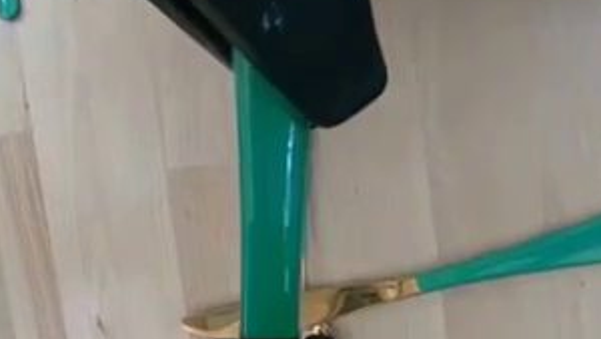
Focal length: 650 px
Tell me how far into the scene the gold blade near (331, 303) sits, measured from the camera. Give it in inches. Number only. 12.9
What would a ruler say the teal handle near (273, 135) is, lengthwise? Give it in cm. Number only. 4.0
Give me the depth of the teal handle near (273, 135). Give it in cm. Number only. 10.1
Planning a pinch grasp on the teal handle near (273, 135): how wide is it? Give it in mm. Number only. 10
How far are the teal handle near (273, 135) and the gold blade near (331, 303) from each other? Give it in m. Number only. 0.235
